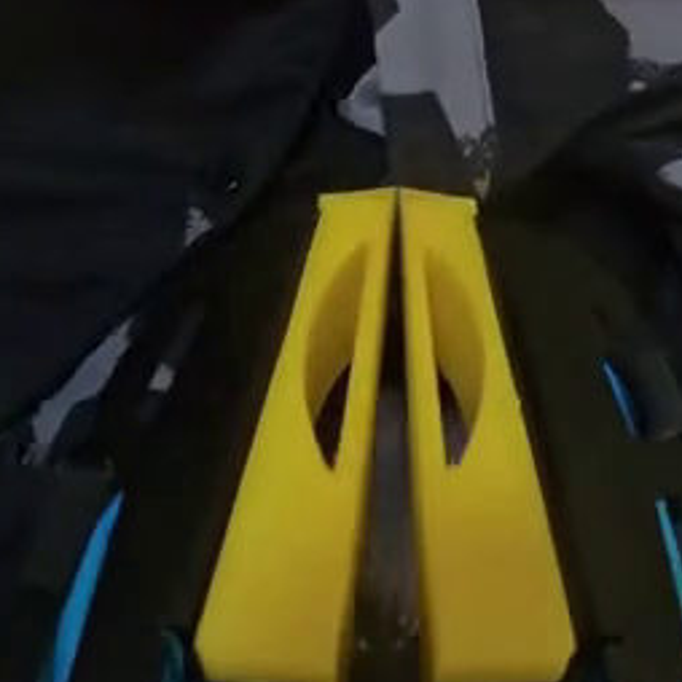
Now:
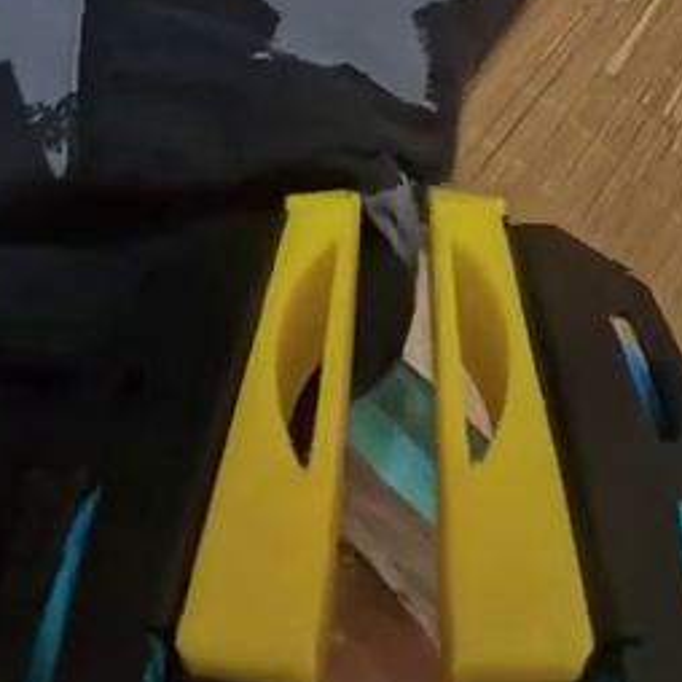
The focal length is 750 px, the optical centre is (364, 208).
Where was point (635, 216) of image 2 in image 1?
out of view
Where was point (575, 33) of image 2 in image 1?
out of view
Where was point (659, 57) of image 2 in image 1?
out of view
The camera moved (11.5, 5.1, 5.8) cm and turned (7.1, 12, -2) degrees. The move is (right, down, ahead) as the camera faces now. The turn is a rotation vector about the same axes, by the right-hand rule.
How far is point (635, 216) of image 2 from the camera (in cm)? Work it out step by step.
Match in image 1: out of view, so can't triangulate
Estimated depth ≈ 23.3 cm
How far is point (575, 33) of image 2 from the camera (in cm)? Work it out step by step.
Match in image 1: out of view, so can't triangulate
Estimated depth ≈ 26.3 cm
